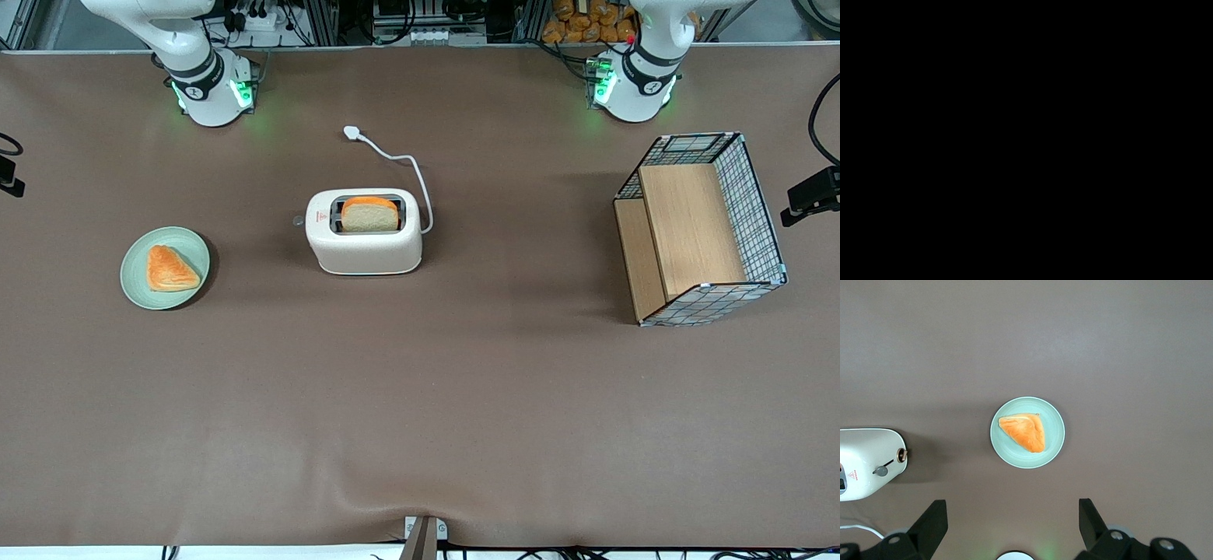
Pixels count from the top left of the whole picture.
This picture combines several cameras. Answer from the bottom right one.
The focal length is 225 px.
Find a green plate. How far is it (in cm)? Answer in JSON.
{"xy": [1054, 433], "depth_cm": 61.5}
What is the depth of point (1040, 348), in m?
0.579
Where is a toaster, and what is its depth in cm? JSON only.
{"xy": [866, 463], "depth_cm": 47.9}
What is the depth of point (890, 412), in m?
0.611
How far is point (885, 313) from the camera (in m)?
0.560
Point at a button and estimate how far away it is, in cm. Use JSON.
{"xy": [881, 470], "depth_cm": 49.1}
